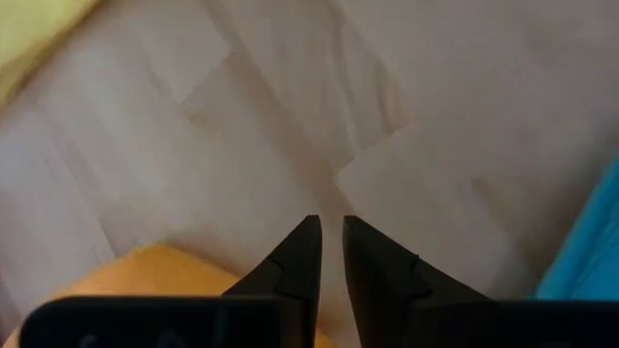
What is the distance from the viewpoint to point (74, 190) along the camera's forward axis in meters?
0.203

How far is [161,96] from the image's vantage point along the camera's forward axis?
6.95 inches

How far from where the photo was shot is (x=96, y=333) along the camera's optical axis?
0.112 ft

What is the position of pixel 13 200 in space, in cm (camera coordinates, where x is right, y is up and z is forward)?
(-19.9, -1.8, 22.2)

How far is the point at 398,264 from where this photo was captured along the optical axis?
2.83 inches

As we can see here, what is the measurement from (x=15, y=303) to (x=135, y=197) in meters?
0.139

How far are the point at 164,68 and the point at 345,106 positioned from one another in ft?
0.325

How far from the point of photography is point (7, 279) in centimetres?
23.1

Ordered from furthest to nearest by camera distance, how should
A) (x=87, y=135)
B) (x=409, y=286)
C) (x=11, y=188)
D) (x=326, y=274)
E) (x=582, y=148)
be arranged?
(x=11, y=188), (x=87, y=135), (x=326, y=274), (x=582, y=148), (x=409, y=286)

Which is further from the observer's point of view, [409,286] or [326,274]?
[326,274]

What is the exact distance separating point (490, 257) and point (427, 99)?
0.220ft

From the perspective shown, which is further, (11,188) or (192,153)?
(11,188)

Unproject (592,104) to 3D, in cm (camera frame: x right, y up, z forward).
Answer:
(9.9, 2.4, 11.8)

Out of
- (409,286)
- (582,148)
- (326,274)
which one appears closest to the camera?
(409,286)

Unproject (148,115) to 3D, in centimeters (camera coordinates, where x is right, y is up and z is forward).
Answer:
(-8.7, 3.2, 18.0)

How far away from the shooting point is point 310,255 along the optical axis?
76mm

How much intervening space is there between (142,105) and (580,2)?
19.7 cm

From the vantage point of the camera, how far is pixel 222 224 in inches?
6.72

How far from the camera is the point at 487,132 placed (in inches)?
5.10

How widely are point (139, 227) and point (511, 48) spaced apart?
0.649ft

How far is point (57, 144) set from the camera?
0.204 m

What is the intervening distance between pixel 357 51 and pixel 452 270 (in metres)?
0.099
